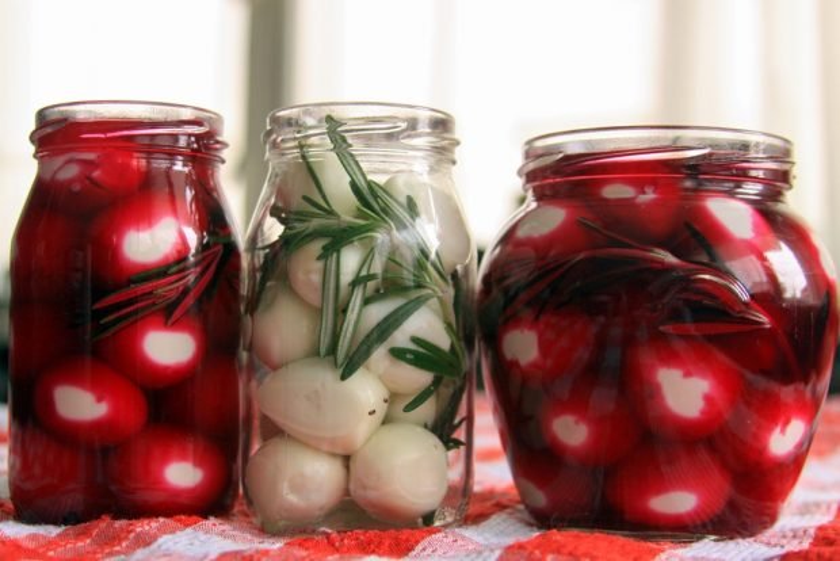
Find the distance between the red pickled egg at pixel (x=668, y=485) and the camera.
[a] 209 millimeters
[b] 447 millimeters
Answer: [b]
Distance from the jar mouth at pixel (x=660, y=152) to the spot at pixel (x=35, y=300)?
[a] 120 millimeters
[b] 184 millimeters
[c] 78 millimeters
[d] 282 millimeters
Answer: [b]
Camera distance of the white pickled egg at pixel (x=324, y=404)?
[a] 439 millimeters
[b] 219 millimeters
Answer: [a]
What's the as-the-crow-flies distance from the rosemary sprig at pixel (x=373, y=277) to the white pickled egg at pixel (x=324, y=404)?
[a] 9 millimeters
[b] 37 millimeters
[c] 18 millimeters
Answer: [b]
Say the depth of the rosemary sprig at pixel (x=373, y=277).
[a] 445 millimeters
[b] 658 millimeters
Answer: [a]
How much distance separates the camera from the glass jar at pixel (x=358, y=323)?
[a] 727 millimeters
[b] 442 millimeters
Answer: [b]
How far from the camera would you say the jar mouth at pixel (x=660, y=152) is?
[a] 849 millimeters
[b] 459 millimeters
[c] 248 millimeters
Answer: [b]
